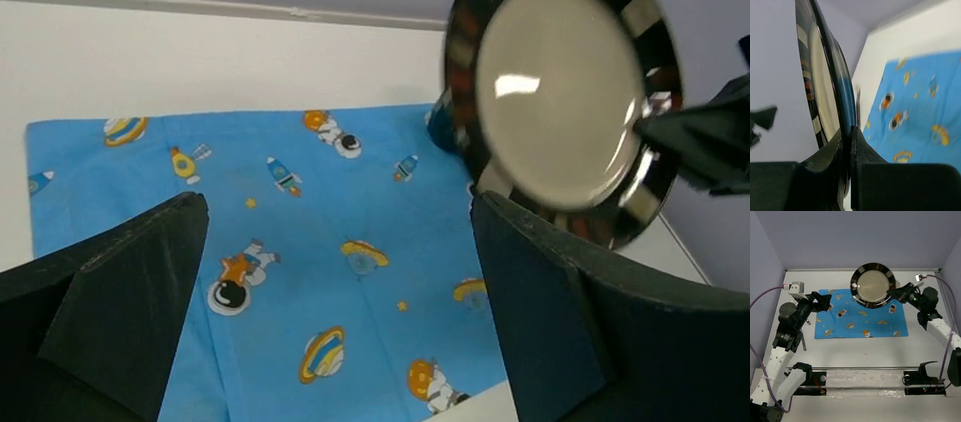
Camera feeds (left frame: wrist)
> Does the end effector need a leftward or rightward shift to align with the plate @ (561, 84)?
right
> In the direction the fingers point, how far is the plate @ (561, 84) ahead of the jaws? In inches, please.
around 6.8 inches
